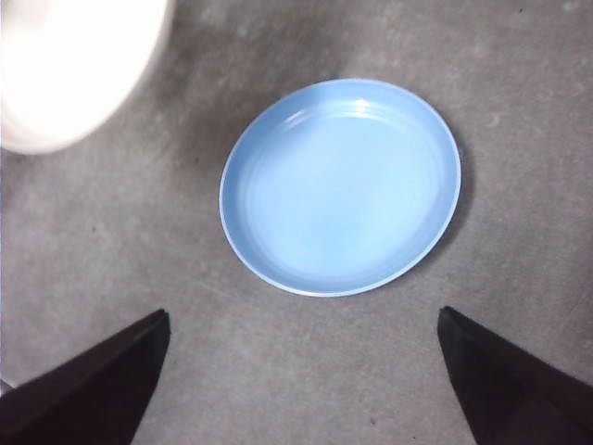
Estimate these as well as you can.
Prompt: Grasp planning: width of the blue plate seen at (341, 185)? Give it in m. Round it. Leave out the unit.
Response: 0.20

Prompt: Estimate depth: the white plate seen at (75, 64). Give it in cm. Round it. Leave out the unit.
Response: 31

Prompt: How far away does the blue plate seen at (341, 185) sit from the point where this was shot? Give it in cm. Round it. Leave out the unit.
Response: 36

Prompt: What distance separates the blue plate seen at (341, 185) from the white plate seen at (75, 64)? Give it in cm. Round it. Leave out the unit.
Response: 22

